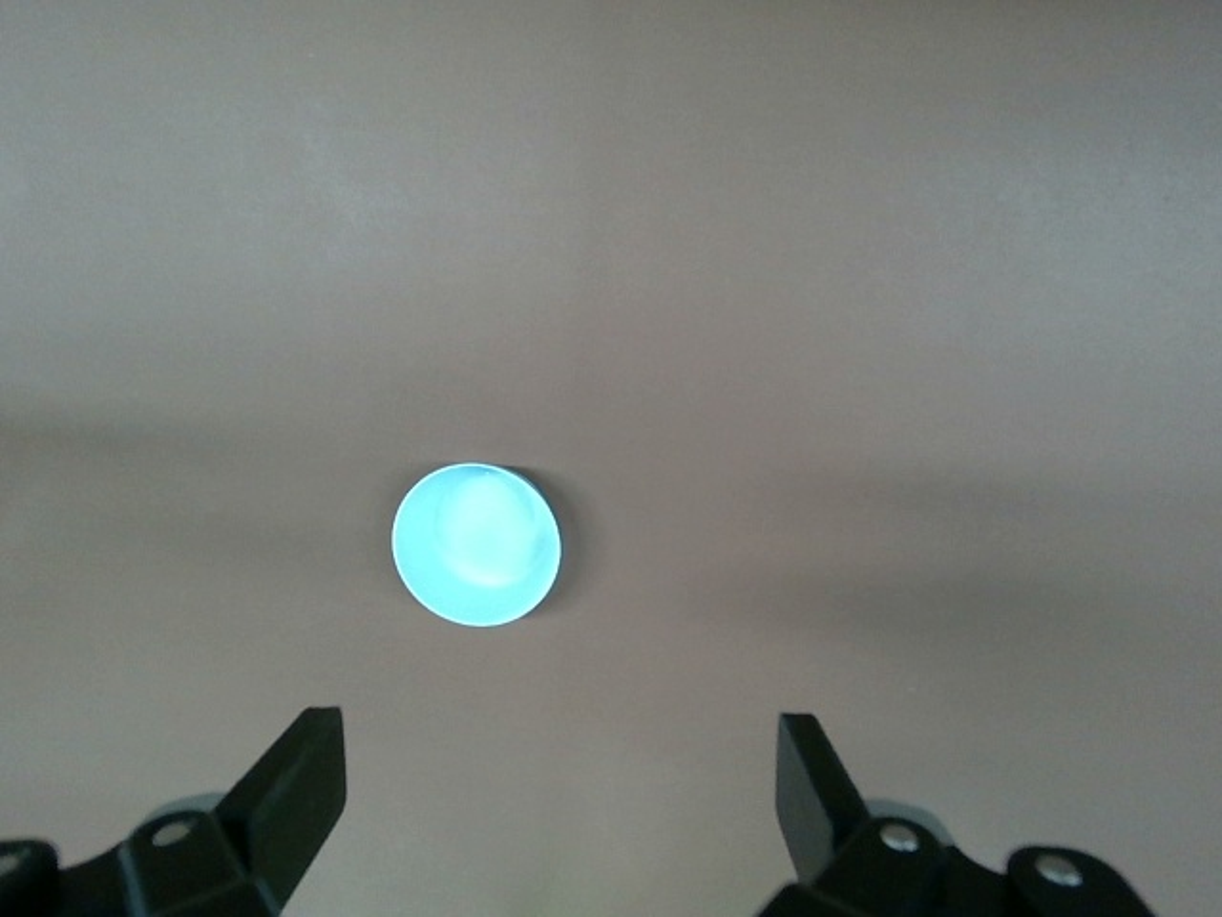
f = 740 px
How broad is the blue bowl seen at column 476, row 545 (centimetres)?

around 12.1 centimetres

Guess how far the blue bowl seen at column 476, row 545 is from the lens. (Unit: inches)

around 22.0 inches

